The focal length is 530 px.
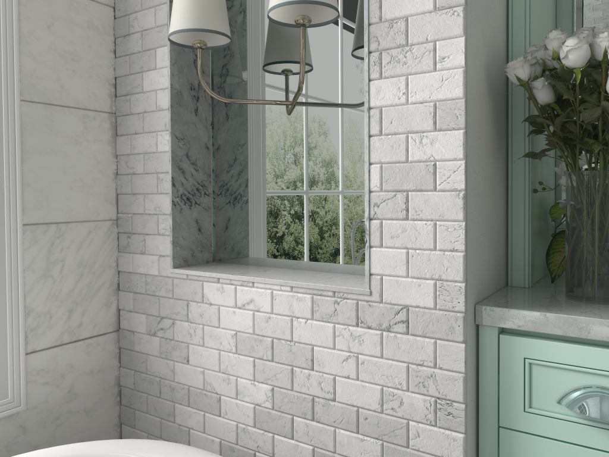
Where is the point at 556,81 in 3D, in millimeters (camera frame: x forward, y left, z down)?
(1186, -568, -280)

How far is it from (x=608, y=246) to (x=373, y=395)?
643 mm

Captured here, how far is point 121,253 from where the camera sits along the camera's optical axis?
1.82 m

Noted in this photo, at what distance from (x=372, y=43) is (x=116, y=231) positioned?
3.61ft

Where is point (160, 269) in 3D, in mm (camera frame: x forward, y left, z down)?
(1708, 468, 206)

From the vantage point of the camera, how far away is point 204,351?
1604 millimetres

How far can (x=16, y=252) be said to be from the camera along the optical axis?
1539mm

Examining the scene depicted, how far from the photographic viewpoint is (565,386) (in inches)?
44.0

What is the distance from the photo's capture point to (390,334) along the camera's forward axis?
125cm

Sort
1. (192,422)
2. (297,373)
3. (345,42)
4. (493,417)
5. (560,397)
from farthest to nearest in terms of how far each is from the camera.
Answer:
(192,422) → (345,42) → (297,373) → (493,417) → (560,397)

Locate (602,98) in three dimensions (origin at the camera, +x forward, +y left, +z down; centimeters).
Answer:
(116, -66, -24)

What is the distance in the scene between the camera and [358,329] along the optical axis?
4.27 ft

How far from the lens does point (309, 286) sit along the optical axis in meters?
1.38

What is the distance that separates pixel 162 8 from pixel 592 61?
1.24 metres

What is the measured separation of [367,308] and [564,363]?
439mm

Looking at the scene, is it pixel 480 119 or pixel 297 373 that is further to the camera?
pixel 297 373

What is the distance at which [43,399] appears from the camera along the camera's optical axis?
161 cm

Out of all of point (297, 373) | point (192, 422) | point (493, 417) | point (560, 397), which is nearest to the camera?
point (560, 397)

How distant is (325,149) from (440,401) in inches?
29.6

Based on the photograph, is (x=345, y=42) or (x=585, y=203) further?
(x=345, y=42)

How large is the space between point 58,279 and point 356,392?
99 centimetres

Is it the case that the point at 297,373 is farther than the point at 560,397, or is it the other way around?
the point at 297,373

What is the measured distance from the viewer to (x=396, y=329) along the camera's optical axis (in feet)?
4.08
